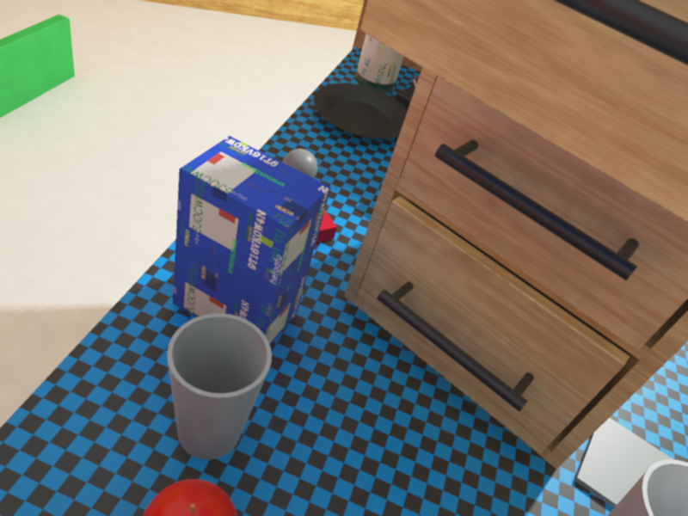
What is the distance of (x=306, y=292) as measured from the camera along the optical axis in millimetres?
590

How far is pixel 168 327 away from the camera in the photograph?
1.714 ft

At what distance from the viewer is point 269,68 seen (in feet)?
8.147

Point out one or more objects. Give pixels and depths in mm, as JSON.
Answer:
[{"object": "plate", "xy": [360, 110], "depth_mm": 873}, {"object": "cup", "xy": [216, 368], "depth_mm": 447}, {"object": "box", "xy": [245, 235], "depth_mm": 443}]

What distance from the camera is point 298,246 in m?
0.462

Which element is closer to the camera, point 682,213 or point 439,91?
point 682,213

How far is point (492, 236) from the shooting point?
0.437 m

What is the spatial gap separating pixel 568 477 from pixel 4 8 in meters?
2.674

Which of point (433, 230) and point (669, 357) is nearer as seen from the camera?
point (669, 357)

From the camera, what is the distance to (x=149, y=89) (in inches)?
84.74

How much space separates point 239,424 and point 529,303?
0.760ft

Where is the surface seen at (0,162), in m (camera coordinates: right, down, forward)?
(-0.999, -0.276, 1.698)

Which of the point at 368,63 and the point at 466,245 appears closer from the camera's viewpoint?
the point at 466,245

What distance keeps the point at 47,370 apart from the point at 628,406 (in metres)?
1.162

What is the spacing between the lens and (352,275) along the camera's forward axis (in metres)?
0.577

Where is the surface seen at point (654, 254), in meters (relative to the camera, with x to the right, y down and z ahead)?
(0.194, -0.002, 0.364)

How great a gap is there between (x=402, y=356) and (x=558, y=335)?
0.166 meters

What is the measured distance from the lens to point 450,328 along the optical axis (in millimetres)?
505
